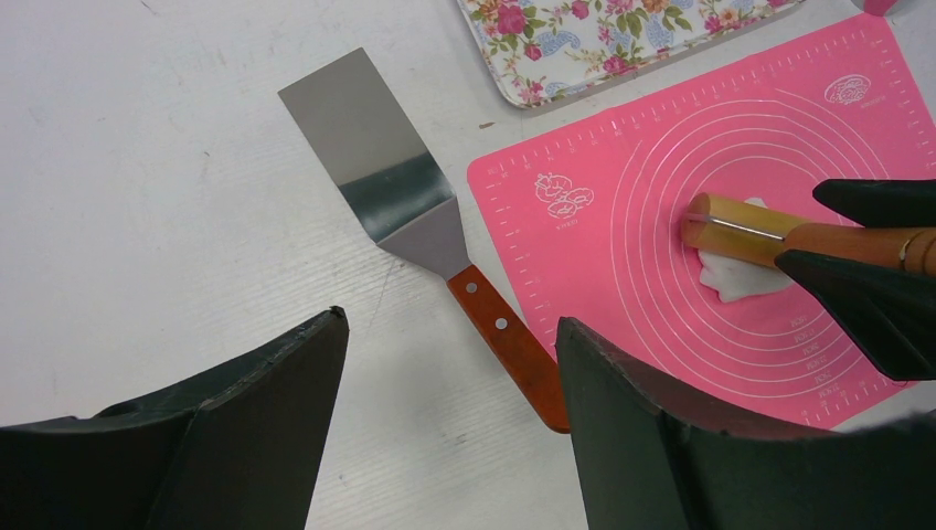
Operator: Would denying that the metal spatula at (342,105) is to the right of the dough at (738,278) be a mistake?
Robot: No
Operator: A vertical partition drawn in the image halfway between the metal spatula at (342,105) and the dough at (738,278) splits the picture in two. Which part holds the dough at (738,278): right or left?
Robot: Right
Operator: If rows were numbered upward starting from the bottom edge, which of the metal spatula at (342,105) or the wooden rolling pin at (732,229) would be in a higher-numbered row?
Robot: The metal spatula
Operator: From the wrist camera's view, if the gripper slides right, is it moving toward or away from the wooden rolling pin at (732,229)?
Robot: Toward
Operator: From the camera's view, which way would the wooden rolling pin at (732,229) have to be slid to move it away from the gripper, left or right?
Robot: Right
